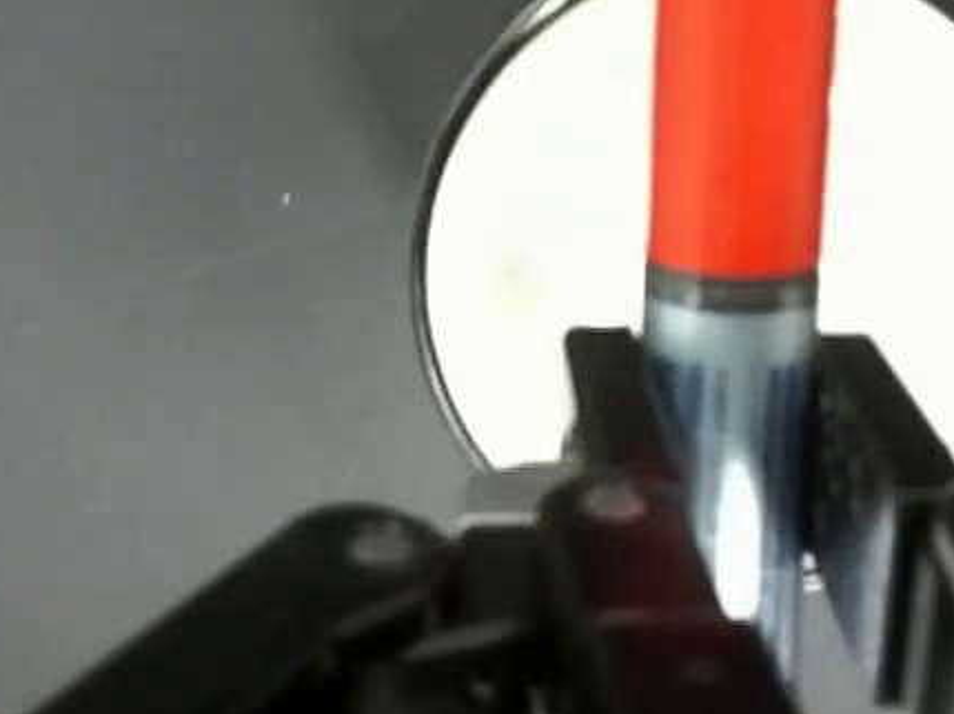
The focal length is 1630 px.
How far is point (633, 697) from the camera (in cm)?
9.6
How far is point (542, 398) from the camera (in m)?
0.237
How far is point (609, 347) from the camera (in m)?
0.161
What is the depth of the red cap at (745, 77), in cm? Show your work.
True size ~ 1.6 cm
Edges: (654, 75), (827, 79)
Apparent size = sqrt((827 - 654)**2 + (79 - 75)**2) = 173 px
Distance = focal length * true size / apparent size = 1630 * 1.6 / 173 = 15.1 cm
